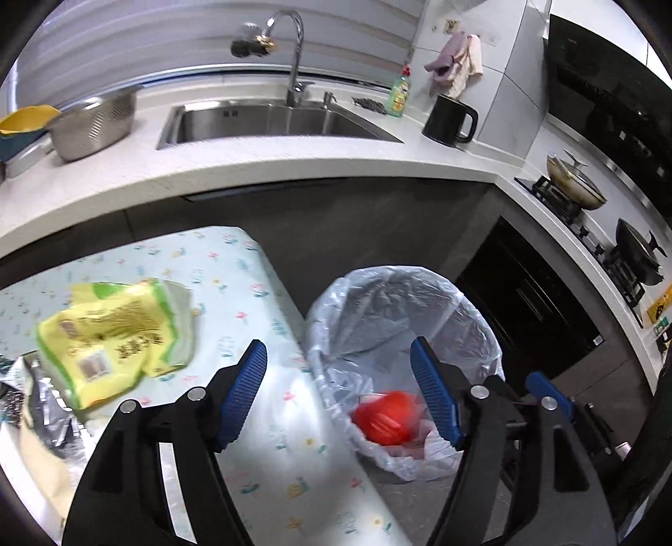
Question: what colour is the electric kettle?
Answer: The kettle is black.

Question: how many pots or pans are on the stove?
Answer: Two

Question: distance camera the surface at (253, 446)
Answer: 16.8 cm.

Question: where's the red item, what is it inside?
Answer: It's inside the trash bin with the clear plastic liner.

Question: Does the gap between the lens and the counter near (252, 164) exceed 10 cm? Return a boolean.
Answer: True

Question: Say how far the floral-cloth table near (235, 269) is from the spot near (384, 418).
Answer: 24.5 cm.

